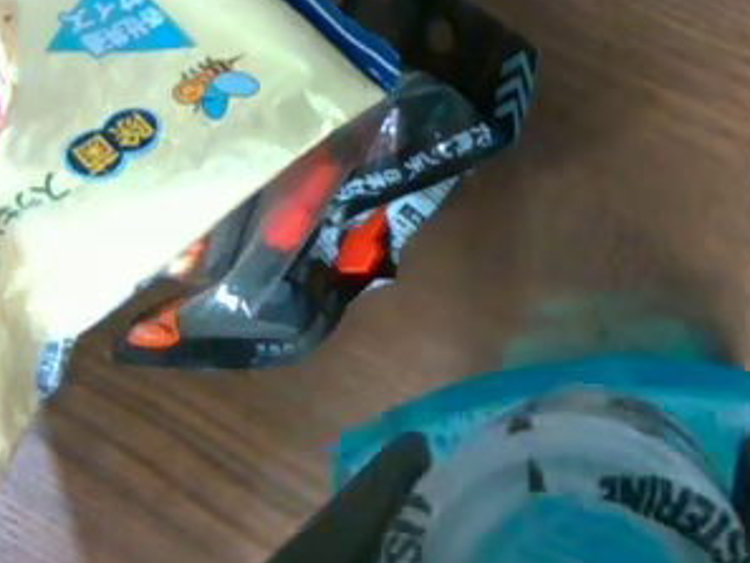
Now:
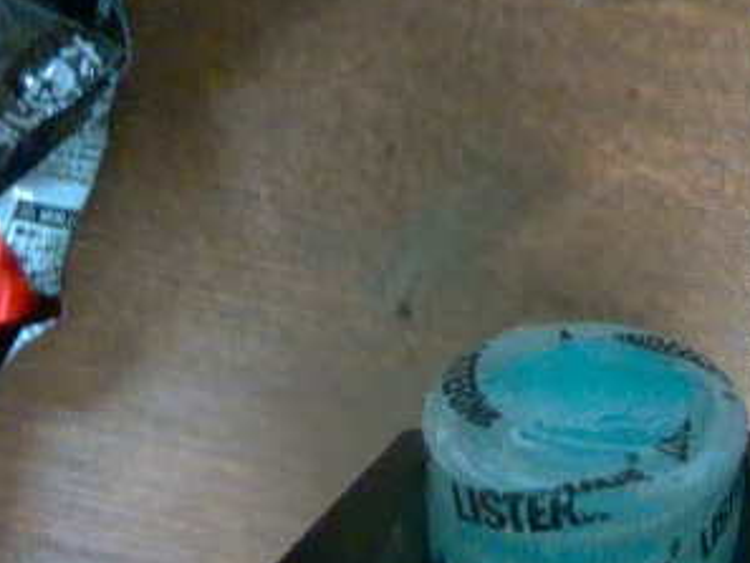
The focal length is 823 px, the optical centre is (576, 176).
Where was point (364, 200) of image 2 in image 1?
[598, 262]
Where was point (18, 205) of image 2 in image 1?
[404, 206]
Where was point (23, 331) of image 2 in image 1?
[374, 281]
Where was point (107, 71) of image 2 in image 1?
[493, 145]
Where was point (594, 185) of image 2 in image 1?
[740, 291]
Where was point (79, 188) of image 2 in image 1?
[433, 206]
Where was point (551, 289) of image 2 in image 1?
[699, 346]
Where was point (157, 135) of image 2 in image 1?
[483, 188]
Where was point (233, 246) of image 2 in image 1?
[510, 267]
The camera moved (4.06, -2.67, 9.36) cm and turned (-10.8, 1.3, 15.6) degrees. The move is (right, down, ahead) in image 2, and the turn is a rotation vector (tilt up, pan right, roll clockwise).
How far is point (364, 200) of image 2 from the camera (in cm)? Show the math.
Same point in image 1: (598, 262)
Lens distortion: small
Corrected for the turn = (598, 262) rotated by (10.8, -1.3, -15.6) degrees = (581, 102)
Disparity in x = 581 - 364 = 217 px
Pixels from centre = 581 - 576 = 5 px
Depth = (focal length * move right - pixels from centre * move ahead) / disparity = (823 * 4.06 - 5 * 9.36) / 217 = (3341.38 - 46.8) / 217 = 3294.58 / 217 = 15.2 cm
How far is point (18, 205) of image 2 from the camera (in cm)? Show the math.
Same point in image 1: (404, 206)
Lens distortion: small
Corrected for the turn = (404, 206) rotated by (10.8, -1.3, -15.6) degrees = (377, 100)
Disparity in x = 377 - 18 = 359 px
Pixels from centre = 377 - 576 = -199 px
Depth = (focal length * move right - pixels from centre * move ahead) / disparity = (823 * 4.06 - (-199) * 9.36) / 359 = (3341.38 - (-1862.64)) / 359 = 5204.02 / 359 = 14.5 cm
